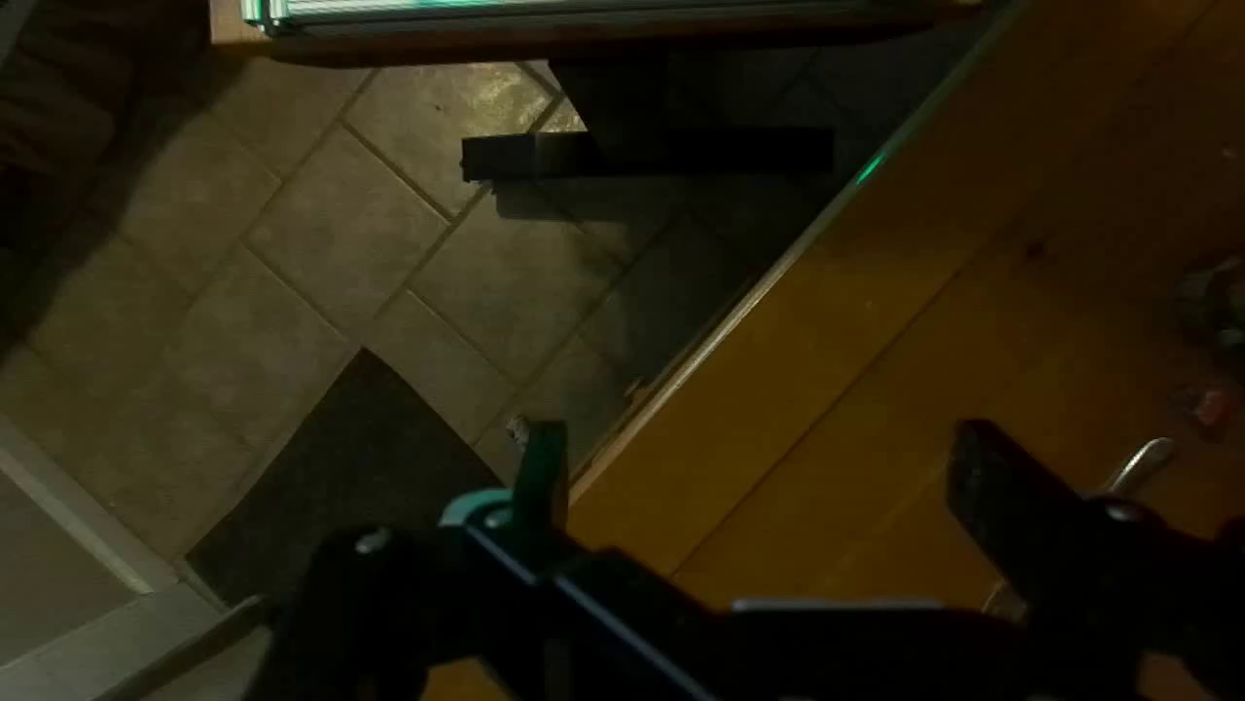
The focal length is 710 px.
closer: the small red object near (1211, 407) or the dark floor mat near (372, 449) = the small red object
